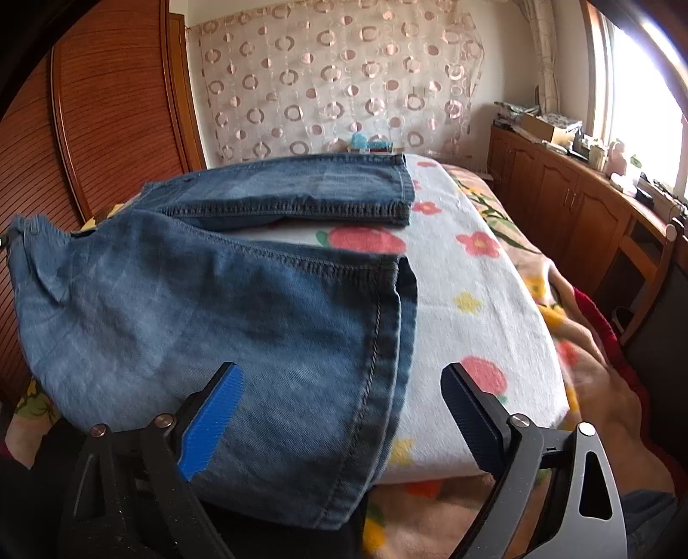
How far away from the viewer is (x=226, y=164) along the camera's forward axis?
1993 mm

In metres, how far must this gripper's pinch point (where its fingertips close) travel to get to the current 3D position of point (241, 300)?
0.074

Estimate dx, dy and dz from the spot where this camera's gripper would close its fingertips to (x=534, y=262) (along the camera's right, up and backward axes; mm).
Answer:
(513, 127, -438)

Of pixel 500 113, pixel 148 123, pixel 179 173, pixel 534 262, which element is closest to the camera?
pixel 534 262

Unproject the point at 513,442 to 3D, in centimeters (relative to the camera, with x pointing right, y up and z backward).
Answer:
(5.3, -4.4, -6.0)

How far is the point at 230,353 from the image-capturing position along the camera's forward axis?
134 millimetres

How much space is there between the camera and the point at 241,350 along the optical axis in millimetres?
135

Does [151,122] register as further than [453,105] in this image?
No

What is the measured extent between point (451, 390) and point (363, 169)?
30.3 centimetres

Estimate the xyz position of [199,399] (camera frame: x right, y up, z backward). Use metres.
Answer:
(-0.049, -0.035, -0.079)

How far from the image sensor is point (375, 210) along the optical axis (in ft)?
0.767

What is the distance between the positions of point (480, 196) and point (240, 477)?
113.7cm

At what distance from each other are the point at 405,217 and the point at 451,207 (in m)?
0.060

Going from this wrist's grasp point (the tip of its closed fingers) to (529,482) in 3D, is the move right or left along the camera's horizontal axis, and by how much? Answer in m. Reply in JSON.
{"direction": "right", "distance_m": 0.046}

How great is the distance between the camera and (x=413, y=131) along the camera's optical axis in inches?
65.54

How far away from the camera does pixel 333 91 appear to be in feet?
5.076

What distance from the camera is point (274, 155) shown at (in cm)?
192.6

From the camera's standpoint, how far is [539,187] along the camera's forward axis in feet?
3.618

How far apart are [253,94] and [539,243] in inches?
87.61

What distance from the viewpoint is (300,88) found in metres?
1.540

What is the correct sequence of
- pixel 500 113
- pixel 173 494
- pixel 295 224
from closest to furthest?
pixel 173 494, pixel 295 224, pixel 500 113

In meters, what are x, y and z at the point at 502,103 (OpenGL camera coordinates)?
(1.162, 1.379, -1.262)

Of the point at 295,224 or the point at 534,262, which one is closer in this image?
the point at 295,224

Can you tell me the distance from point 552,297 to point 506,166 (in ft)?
4.793

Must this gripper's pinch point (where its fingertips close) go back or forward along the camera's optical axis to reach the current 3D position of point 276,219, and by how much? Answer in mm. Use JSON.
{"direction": "forward", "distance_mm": 121}

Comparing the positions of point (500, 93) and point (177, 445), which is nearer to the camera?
point (177, 445)

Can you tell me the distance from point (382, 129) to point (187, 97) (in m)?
1.603
